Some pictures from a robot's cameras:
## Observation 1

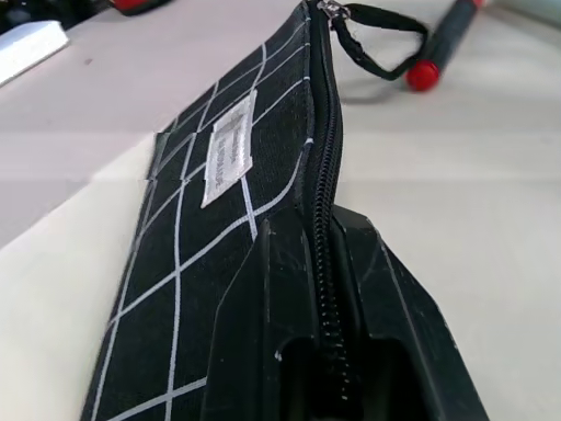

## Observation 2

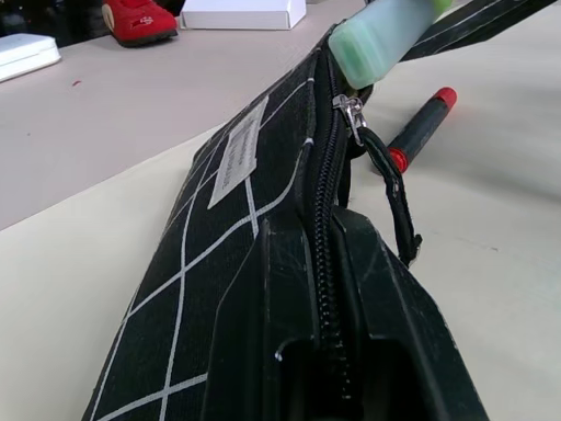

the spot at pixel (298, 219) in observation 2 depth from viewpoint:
8 centimeters
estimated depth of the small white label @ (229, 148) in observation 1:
16 centimeters
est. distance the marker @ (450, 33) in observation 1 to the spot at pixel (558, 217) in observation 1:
14 centimeters
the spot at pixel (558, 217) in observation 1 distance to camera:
16 centimeters
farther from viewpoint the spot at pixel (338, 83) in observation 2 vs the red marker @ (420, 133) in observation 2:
The red marker @ (420, 133) in observation 2
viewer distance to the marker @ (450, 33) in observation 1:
25 centimeters
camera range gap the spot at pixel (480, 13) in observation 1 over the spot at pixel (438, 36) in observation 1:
4 centimeters
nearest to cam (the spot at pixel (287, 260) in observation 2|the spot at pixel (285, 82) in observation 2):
The spot at pixel (287, 260) in observation 2
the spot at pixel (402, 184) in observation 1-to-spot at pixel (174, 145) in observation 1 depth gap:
4 centimeters
